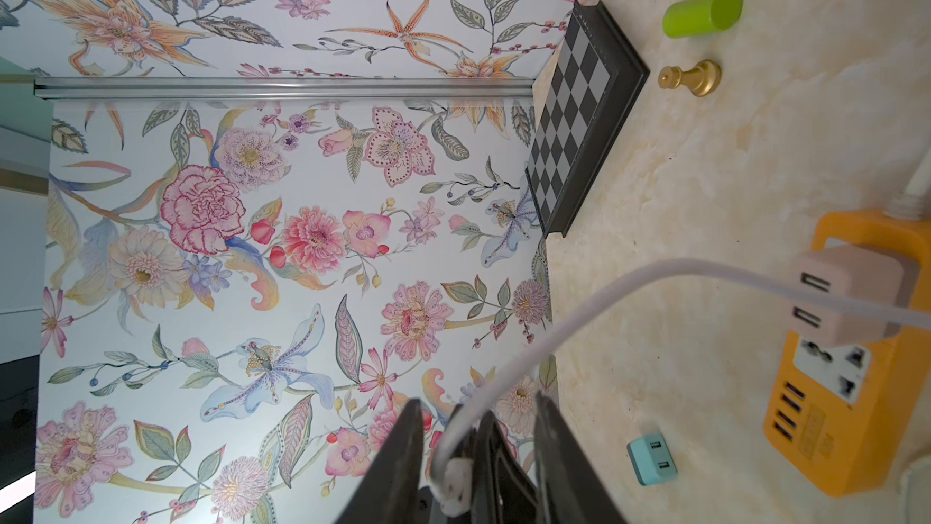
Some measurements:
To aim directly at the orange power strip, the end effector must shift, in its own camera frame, down.
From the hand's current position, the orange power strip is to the right.
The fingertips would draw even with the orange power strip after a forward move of 2.8 inches.
